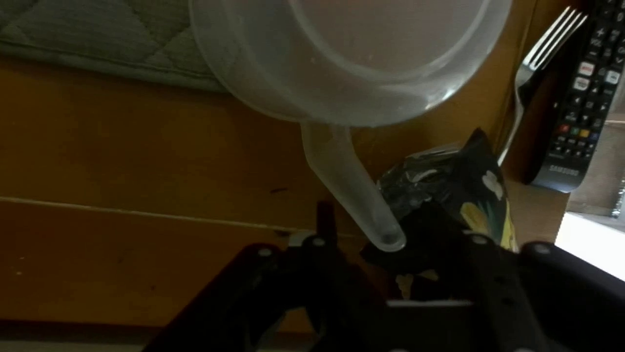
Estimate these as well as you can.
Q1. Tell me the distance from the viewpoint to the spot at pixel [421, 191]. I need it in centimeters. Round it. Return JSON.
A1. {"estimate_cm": 20}

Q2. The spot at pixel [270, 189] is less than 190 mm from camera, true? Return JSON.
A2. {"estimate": false}

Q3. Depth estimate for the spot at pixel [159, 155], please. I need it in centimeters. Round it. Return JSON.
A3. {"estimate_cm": 23}

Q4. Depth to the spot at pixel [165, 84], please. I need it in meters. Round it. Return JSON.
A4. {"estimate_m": 0.22}

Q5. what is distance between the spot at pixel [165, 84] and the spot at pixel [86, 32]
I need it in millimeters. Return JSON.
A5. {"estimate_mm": 48}

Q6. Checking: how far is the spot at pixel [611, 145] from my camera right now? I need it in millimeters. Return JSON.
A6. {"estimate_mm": 1321}

